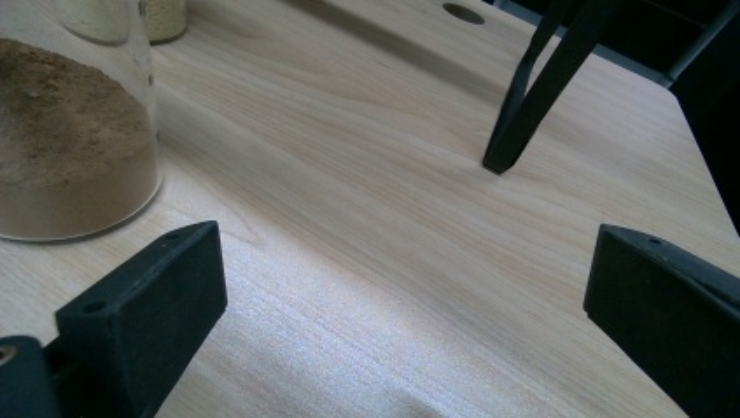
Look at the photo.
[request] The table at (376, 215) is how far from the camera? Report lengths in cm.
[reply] about 16.4 centimetres
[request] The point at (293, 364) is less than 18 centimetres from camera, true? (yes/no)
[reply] yes
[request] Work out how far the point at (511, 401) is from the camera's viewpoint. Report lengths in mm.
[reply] about 126 millimetres
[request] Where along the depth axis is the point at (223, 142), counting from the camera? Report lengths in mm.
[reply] about 168 millimetres
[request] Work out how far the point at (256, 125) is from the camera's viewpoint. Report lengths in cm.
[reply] about 18.2 centimetres
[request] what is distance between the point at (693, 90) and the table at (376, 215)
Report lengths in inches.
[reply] about 66.2 inches
